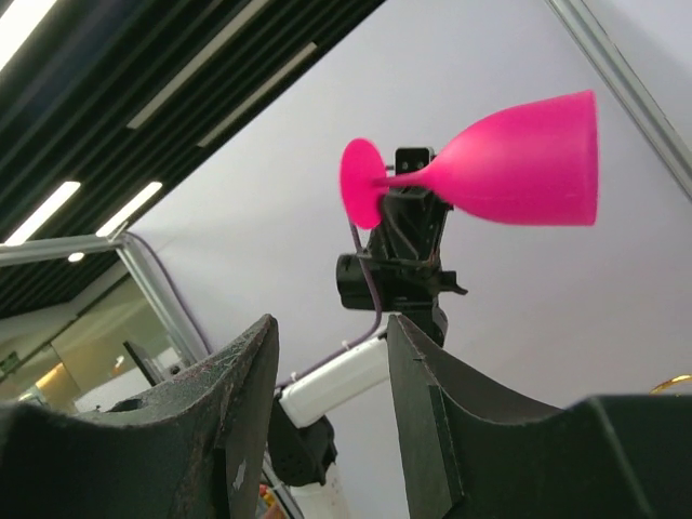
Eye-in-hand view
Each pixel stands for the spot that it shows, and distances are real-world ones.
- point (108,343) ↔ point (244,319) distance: 3.79 m
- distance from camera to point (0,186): 2.42 m
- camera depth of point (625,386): 0.76 m
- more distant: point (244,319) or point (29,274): point (29,274)
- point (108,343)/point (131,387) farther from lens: point (108,343)
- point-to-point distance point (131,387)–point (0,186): 1.72 m
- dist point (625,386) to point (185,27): 2.41 m
